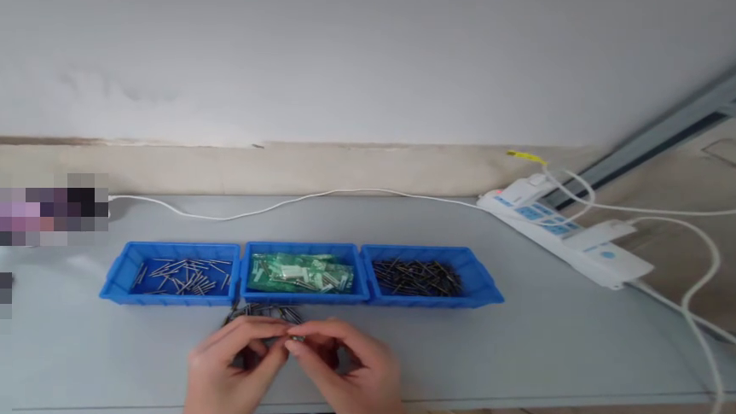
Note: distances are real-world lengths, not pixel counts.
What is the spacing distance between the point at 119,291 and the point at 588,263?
0.643 m

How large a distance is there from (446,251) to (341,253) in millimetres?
142

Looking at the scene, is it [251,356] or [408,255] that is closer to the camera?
[251,356]

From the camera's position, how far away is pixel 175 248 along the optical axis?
0.291 metres

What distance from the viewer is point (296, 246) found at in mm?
343

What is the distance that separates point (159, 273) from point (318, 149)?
0.332 m

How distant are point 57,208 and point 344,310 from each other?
449 mm

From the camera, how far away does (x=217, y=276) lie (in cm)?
30.1

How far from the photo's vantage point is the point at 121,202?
323 millimetres

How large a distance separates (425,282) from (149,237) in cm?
43.5

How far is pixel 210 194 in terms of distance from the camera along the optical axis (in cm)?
43.8

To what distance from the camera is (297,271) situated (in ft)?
1.020

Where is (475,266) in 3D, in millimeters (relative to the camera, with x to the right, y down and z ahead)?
(126, 102, 397)

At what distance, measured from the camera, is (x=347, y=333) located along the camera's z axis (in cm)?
22.2

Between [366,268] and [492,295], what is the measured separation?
151 millimetres

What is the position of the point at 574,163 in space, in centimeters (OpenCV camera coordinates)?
(30.5, -8.6, 57.5)

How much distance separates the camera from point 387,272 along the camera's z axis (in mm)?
389

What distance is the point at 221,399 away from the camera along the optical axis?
0.549ft

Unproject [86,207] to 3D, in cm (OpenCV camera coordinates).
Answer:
(-43.0, -0.7, 30.4)
